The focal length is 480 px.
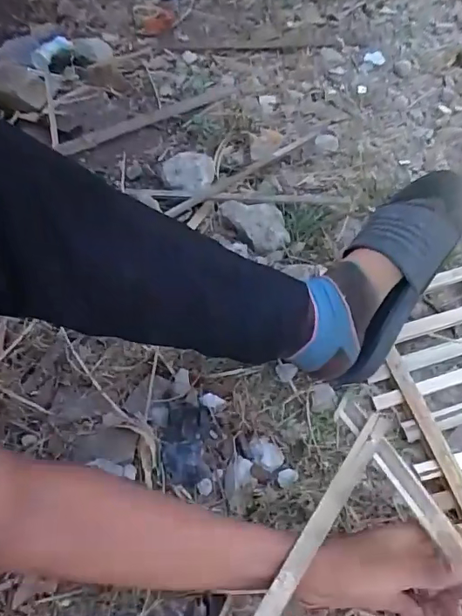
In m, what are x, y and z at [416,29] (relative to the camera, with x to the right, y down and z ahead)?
(0.397, -0.597, 1.039)

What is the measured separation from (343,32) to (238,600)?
107.5 centimetres

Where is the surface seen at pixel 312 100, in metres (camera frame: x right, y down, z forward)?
(0.151, -0.384, 0.899)

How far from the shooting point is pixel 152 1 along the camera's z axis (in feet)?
3.80

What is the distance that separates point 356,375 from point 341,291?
0.380 ft

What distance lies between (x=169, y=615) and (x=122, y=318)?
27.1 centimetres

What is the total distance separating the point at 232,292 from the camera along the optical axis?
431 mm

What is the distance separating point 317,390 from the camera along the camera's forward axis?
55.0 cm

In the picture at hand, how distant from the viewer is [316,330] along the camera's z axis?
49.1cm

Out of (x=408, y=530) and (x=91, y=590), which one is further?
(x=91, y=590)

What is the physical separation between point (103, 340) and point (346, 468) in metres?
0.35

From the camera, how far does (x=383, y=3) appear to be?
3.595 ft

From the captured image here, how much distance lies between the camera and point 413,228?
51.4 centimetres

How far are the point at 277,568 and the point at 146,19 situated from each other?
3.618 feet

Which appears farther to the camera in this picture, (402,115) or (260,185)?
(402,115)

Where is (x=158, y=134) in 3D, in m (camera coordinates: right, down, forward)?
(-0.127, -0.301, 0.843)

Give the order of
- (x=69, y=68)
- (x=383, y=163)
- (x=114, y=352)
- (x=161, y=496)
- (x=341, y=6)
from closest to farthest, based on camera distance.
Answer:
(x=161, y=496), (x=114, y=352), (x=383, y=163), (x=69, y=68), (x=341, y=6)

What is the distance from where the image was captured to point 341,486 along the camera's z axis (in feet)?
1.34

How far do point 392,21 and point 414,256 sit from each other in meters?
0.81

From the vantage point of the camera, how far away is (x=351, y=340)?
0.52 m

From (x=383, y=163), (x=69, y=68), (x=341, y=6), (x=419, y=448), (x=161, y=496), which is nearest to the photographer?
(x=161, y=496)

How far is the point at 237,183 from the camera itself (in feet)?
2.42

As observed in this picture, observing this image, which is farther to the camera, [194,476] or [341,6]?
[341,6]
